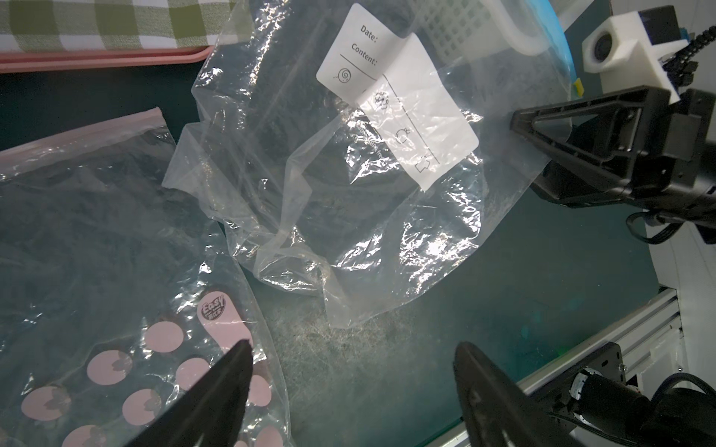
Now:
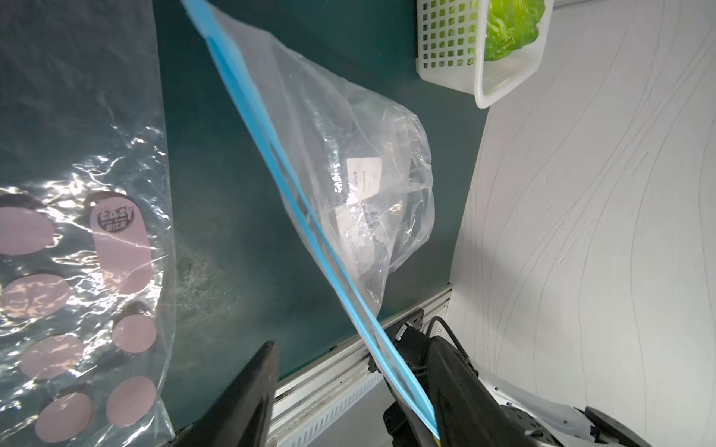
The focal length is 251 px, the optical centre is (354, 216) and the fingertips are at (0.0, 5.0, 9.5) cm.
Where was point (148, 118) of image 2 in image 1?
[207, 228]
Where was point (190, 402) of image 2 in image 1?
out of view
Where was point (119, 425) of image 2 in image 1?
out of view
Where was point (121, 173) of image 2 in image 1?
[208, 274]
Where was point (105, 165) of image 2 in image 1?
[196, 274]
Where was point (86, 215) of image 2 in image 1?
[197, 311]
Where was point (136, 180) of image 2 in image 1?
[219, 274]
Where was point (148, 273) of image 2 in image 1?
[249, 340]
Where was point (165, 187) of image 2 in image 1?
[237, 271]
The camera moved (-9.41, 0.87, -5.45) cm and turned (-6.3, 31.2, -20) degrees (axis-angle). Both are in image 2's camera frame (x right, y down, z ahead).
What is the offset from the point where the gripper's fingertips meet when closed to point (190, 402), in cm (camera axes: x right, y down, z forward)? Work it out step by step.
In image 1: out of view, so can't triangulate
Depth ≈ 22.9 cm
Right of the camera ≈ -15.0 cm
Down from the camera ≈ 16.0 cm
Offset = (right, down, depth) − fingertips = (-15.0, 16.0, 22.9) − (0.0, 5.0, 9.5) = (-15.0, 11.0, 13.4) cm
Between the fingers? no
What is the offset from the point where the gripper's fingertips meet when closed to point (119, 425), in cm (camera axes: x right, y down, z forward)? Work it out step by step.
In image 1: out of view, so can't triangulate
Depth ≈ 18.9 cm
Right of the camera ≈ -17.7 cm
Down from the camera ≈ 14.9 cm
Offset = (right, down, depth) − fingertips = (-17.7, 14.9, 18.9) − (0.0, 5.0, 9.5) = (-17.7, 9.9, 9.4) cm
Between the fingers? no
